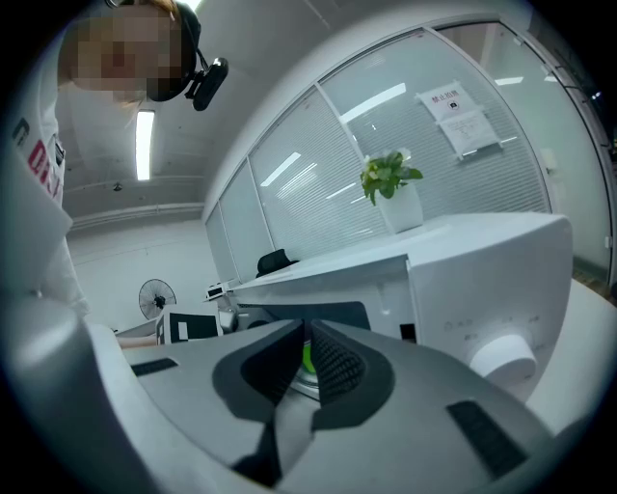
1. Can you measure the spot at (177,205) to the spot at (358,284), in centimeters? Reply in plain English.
~347.3 cm
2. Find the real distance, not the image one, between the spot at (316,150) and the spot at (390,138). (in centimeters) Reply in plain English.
About 53.7 cm, straight-line.
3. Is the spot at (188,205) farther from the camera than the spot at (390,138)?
yes
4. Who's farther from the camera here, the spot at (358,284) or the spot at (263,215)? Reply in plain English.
Probably the spot at (263,215).
